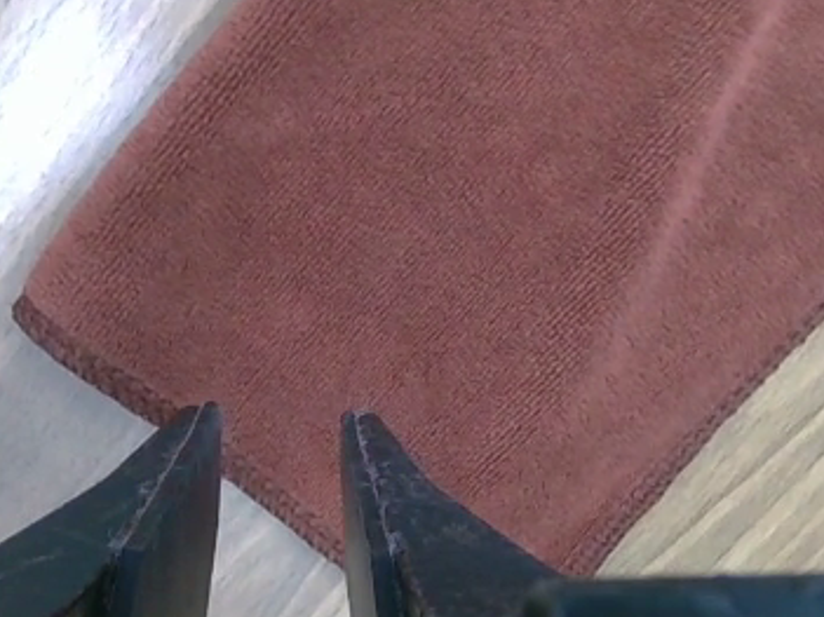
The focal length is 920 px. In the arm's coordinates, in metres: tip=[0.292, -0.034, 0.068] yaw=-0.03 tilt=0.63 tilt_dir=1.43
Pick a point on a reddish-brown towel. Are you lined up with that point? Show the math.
Reddish-brown towel: at (644, 36)
Spot straight below the gripper: (267, 332)
Gap right in the image ≈ 0.080 m
Gap up in the image ≈ 0.062 m
Image right, in the arm's axes = (cos(yaw), sin(yaw)) = (cos(-0.03), sin(-0.03)) = (1.000, -0.030)
Image up, in the arm's axes = (-sin(yaw), cos(yaw)) = (0.030, 1.000)
Move = gap right × image right + gap up × image up = 0.080 × (1.000, -0.030) + 0.062 × (0.030, 1.000) = (0.082, 0.060) m
New position = tip + move = (0.292, -0.034) + (0.082, 0.060) = (0.374, 0.026) m
Distance to move = √(0.082² + 0.060²) = 0.102 m
Lined up (within 0.02 m)? 0.102 ≥ 0.02, so no
